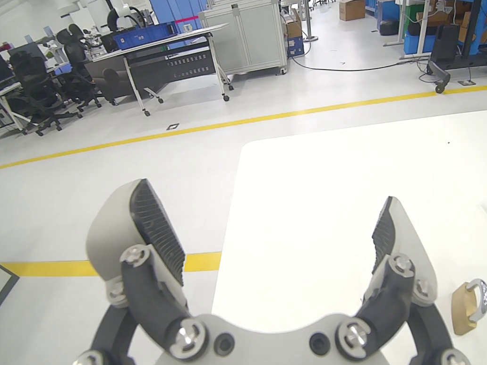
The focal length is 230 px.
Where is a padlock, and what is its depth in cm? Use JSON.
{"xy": [468, 307], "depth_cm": 20.5}
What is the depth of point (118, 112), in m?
2.879
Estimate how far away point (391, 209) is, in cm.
10.9
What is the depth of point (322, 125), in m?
1.845
